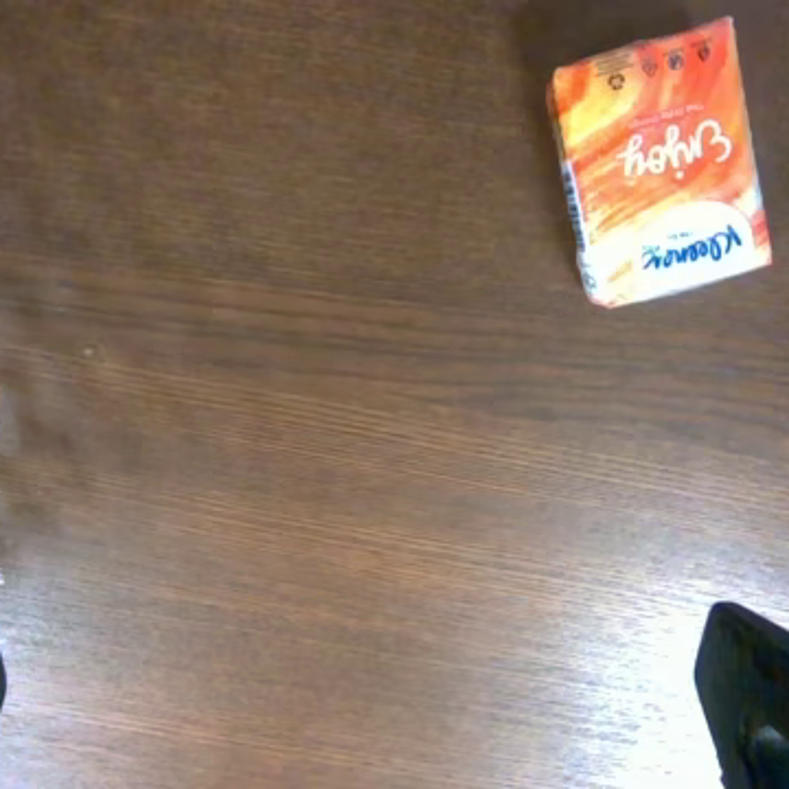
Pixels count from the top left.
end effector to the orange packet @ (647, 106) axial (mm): 157
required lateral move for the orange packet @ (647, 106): right
